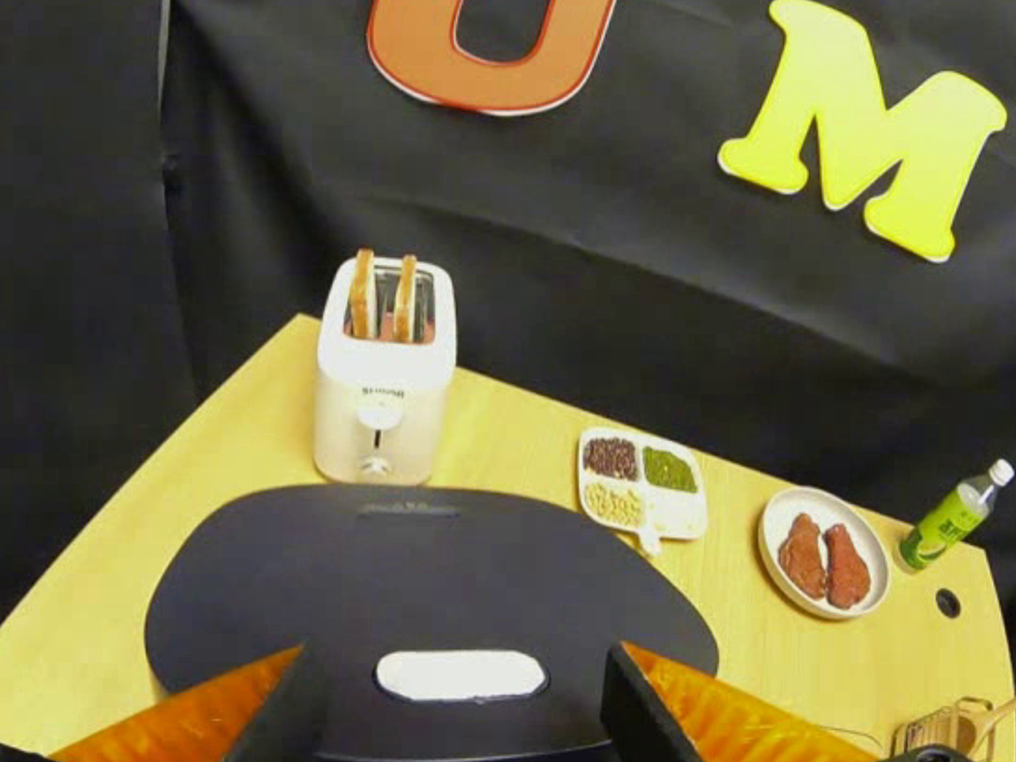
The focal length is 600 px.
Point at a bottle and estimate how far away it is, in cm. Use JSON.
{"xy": [951, 516], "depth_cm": 52.9}
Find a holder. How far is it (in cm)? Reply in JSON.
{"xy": [940, 727], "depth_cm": 35.0}
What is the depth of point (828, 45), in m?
0.44
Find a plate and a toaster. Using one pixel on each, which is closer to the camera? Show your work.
Plate: pixel (824, 578), depth: about 54.5 cm
Toaster: pixel (383, 381), depth: about 45.1 cm
Compare the depths: 45.1 < 54.5
Closer to the camera: toaster
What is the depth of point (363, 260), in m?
0.54
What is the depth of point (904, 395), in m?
0.69
